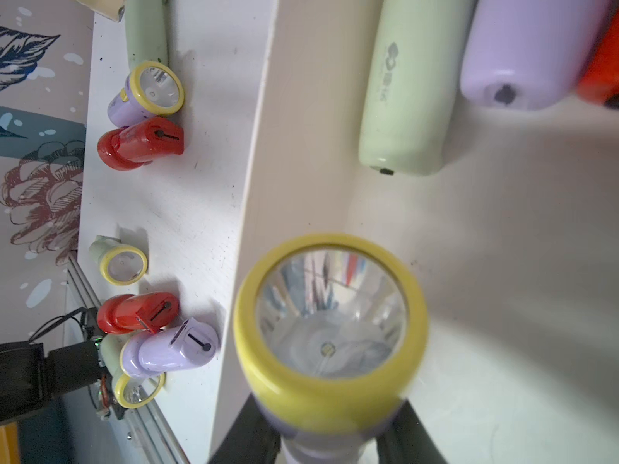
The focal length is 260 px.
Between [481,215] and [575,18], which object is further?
[481,215]

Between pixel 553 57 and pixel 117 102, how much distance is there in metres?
0.373

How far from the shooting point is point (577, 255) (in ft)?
0.295

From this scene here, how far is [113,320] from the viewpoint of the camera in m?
0.326

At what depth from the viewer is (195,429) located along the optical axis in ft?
0.936

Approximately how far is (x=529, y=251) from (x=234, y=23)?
26.4 centimetres

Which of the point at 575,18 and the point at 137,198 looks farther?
the point at 137,198

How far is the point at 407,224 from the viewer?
0.427ft

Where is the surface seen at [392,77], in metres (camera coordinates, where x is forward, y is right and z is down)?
(0.098, 0.032, -0.056)

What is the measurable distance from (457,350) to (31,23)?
78.1 centimetres

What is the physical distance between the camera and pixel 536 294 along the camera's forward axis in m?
0.098

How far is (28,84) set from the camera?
51.4cm

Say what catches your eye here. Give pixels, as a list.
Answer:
- lilac flashlight (330,316)

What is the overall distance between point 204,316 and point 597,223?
0.948 ft

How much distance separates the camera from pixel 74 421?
1.994ft

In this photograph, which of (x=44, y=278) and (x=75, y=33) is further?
(x=44, y=278)

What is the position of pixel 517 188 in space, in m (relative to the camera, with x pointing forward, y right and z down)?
(0.101, 0.085, -0.016)

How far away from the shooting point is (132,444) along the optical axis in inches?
15.25
